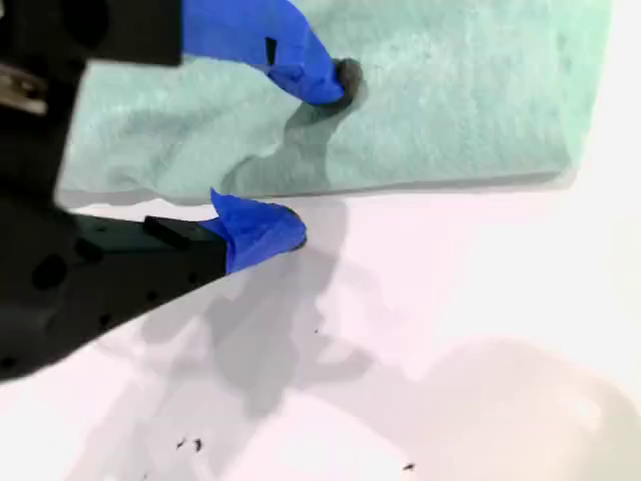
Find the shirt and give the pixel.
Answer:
[452,91]

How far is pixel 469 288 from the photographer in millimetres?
122

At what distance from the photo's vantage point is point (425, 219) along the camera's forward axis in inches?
5.18

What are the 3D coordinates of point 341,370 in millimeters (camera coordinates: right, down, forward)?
(-1, 48, 135)

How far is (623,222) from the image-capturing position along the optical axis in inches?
4.31

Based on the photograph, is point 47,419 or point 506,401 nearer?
point 506,401

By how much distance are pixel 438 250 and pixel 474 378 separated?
4.0 centimetres

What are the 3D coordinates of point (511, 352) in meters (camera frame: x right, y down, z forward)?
(0.044, 0.035, 0.115)

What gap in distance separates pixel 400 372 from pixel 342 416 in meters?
0.024

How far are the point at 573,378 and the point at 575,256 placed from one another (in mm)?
33

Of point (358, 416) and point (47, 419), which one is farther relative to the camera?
point (47, 419)

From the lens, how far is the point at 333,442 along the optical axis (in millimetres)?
132

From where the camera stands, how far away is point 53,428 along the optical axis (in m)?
0.188

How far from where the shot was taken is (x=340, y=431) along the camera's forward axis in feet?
0.432

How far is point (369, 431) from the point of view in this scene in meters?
0.128

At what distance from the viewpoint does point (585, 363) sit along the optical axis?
108mm

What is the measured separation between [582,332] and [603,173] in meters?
0.045

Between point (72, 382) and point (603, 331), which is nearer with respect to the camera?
point (603, 331)
